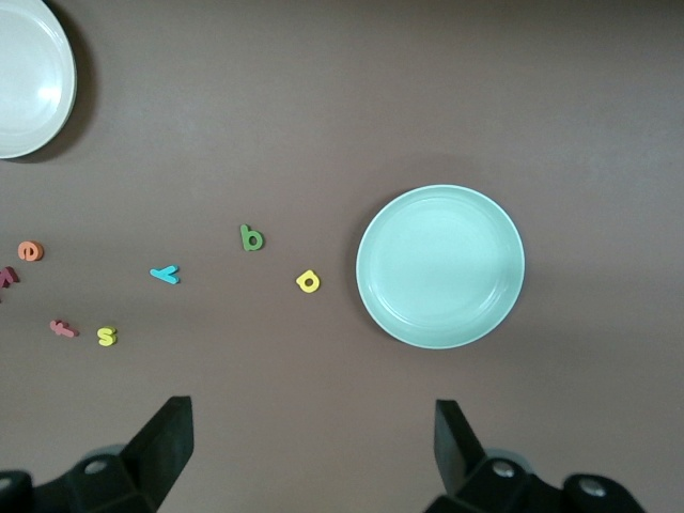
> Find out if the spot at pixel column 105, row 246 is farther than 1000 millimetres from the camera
no
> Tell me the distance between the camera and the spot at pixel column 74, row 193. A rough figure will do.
515 millimetres
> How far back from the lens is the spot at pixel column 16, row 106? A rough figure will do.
492 millimetres
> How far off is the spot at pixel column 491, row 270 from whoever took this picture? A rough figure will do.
504 millimetres
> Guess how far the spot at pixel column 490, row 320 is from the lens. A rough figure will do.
508 millimetres
